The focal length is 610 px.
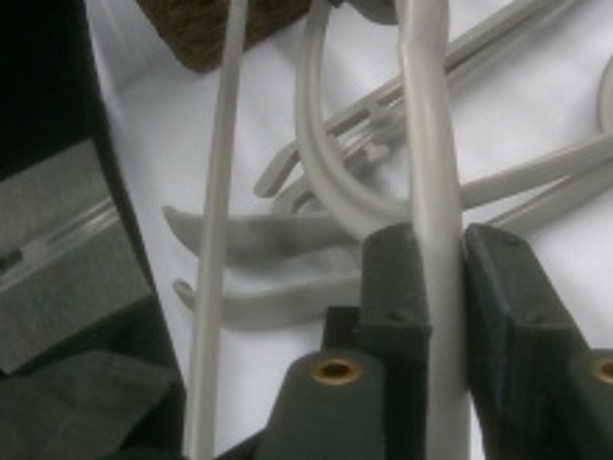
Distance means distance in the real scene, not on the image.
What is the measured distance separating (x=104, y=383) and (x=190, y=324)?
0.501 ft

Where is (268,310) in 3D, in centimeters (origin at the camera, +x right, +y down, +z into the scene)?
(-1.3, 3.1, 23.4)

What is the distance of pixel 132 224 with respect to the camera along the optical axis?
31.4 centimetres

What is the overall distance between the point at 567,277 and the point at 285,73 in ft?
0.650

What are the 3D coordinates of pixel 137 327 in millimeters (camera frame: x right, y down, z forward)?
(-111, 65, 423)

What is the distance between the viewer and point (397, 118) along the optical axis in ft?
0.850

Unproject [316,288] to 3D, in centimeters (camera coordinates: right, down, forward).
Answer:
(0.4, 2.2, 22.7)

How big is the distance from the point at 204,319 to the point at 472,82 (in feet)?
0.521

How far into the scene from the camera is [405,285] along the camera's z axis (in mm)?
82

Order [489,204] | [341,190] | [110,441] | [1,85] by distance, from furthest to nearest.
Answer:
[1,85], [110,441], [489,204], [341,190]

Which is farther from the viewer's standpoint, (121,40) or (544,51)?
(121,40)

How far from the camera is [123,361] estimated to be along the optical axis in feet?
1.255

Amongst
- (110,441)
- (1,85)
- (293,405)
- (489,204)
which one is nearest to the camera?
(293,405)

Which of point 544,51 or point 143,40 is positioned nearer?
point 544,51

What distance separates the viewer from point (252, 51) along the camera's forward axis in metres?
0.362

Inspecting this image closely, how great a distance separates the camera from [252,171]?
0.295 metres

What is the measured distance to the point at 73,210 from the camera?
1427 millimetres

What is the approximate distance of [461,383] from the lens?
90mm

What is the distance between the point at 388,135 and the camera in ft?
0.849

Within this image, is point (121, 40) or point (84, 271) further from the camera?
point (84, 271)

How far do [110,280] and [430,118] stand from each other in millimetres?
1231

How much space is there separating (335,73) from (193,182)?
92 millimetres

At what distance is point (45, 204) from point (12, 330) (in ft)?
1.085
